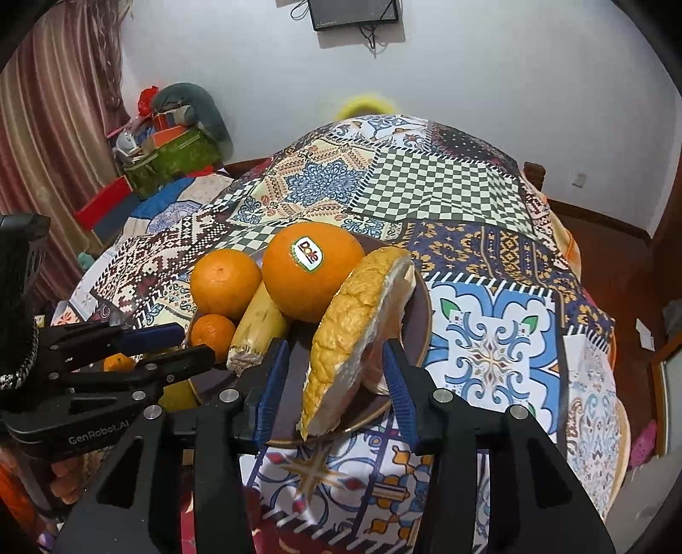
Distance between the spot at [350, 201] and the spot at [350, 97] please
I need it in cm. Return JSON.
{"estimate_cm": 108.9}
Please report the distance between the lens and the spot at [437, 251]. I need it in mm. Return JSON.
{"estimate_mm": 237}
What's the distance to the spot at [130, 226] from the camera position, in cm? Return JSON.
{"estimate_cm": 75.8}
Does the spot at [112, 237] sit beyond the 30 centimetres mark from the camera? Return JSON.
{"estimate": true}
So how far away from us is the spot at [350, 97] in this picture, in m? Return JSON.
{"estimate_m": 1.076}
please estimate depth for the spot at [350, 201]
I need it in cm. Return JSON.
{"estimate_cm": 35.0}
